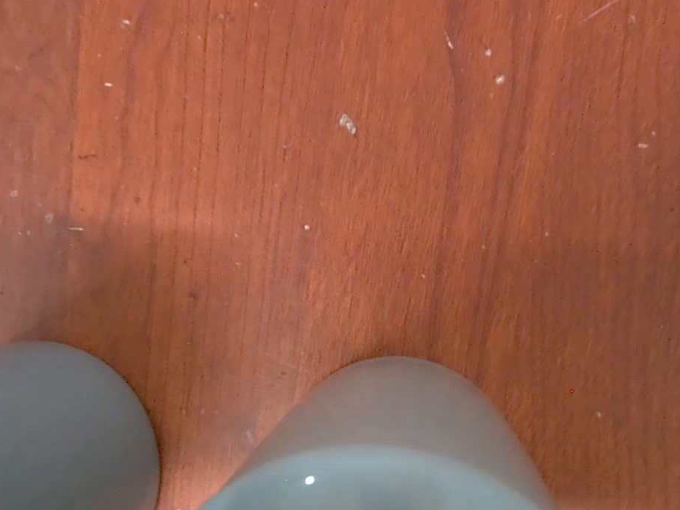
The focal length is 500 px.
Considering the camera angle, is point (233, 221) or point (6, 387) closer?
point (6, 387)

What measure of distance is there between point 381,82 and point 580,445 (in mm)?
117

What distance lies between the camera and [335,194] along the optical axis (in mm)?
153

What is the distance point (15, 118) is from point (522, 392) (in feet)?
0.570

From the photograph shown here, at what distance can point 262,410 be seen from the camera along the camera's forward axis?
0.154m

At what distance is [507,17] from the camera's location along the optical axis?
147 millimetres

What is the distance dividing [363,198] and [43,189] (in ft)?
0.328

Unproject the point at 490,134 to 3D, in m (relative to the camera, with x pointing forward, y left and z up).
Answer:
(0.147, -0.044, 0.032)

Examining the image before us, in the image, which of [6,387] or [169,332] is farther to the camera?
[169,332]

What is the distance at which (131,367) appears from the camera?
0.162m

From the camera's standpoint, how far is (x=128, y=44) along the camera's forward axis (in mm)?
165

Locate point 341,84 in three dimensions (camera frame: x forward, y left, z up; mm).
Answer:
(154, -1, 46)

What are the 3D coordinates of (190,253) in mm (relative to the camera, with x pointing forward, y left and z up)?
(160, 45, -1)

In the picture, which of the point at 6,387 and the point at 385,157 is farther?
the point at 385,157

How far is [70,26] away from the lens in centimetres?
16.8

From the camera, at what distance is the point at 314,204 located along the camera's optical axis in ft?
0.506

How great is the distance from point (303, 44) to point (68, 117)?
0.247ft

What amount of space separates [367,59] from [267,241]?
5.8 cm

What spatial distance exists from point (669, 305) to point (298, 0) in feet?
0.447

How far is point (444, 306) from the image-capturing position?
0.147 metres

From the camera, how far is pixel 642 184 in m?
0.139
